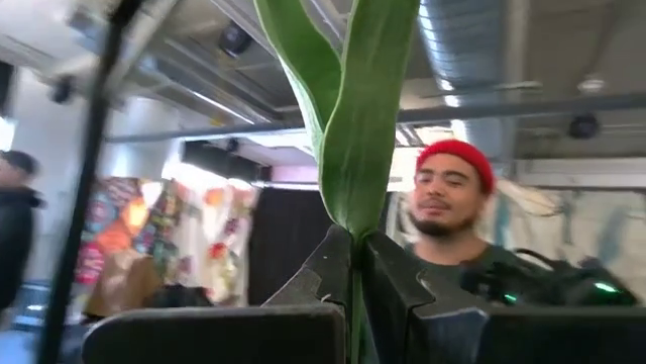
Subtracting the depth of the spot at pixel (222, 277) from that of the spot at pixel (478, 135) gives 0.81 m.
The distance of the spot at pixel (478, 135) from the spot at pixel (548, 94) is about 0.67 m.
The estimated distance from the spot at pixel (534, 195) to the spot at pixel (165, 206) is 2.72 m.
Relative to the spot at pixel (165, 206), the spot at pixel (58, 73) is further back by 1.52 m.
